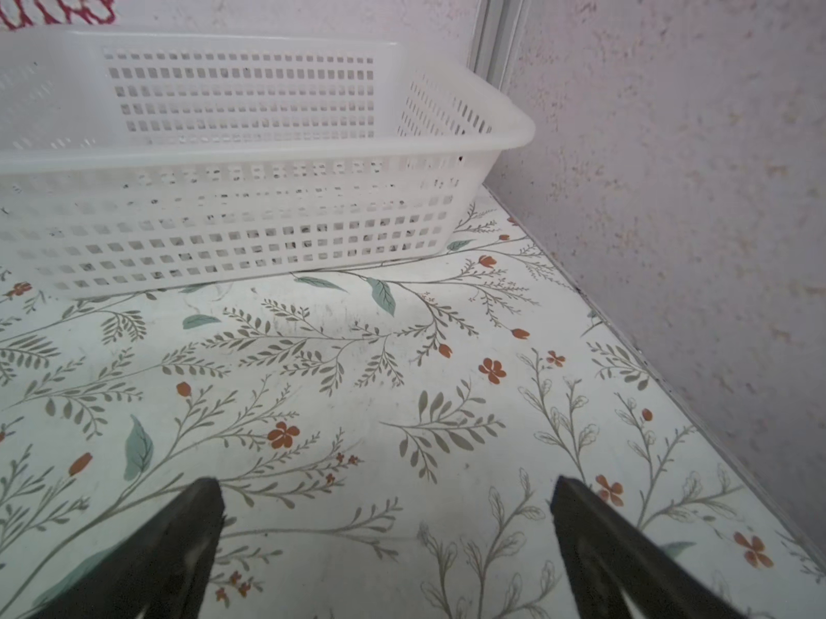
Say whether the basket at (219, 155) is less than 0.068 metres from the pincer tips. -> No.
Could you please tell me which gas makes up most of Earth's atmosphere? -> Nitrogen
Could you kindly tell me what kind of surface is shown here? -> It is a pale, flat surface printed with a botanical pattern.
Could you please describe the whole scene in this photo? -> A white plastic basket with rows of small holes sits on a pale surface patterned with leafy branches and reddish flowers. A light, speckled panel rises along the right side. Two dark gripper fingers reach in from the bottom edge.
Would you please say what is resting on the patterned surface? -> A white plastic basket
